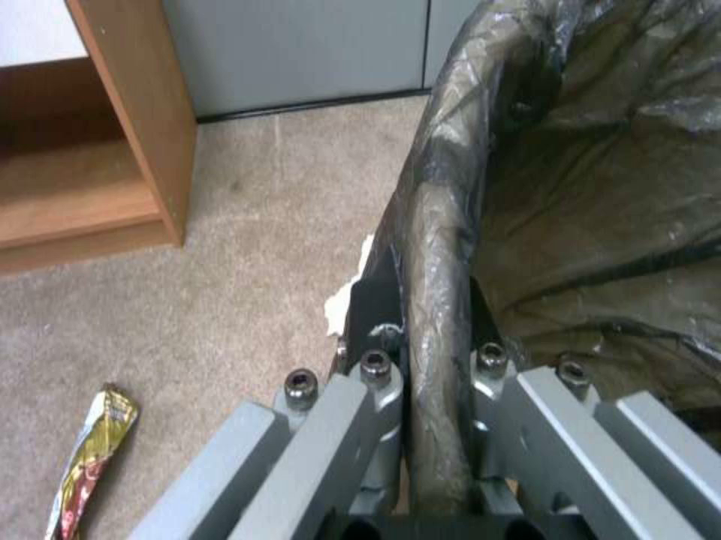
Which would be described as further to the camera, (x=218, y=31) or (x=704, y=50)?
(x=218, y=31)

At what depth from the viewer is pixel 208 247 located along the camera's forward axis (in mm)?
666

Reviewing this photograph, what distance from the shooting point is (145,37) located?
59.7cm

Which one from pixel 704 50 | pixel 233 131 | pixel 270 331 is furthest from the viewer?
pixel 233 131

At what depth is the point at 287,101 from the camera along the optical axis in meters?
0.859

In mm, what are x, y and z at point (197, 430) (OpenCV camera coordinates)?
(-227, 154, 499)

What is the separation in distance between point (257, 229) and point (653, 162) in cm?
60.0

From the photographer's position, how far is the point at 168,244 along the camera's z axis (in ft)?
2.204

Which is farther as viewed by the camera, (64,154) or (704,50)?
(64,154)

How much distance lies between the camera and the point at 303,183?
2.449ft

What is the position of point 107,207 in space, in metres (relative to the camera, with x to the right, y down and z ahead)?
(-0.446, -0.096, 0.629)

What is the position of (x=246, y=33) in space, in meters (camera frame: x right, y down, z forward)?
(-0.244, -0.388, 0.757)

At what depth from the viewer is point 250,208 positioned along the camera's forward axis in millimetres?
715

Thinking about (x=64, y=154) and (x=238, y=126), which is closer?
(x=64, y=154)

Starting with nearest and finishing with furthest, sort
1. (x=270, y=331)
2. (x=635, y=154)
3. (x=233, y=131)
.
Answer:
(x=635, y=154), (x=270, y=331), (x=233, y=131)

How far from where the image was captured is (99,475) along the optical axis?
0.443 m

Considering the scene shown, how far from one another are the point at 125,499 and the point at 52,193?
1.505 ft

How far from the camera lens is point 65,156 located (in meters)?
0.699

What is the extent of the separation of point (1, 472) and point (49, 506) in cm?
8.6

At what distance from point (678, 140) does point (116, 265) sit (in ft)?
2.500

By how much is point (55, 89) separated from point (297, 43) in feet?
1.671

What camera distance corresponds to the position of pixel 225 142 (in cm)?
82.2

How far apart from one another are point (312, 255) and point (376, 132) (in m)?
0.306
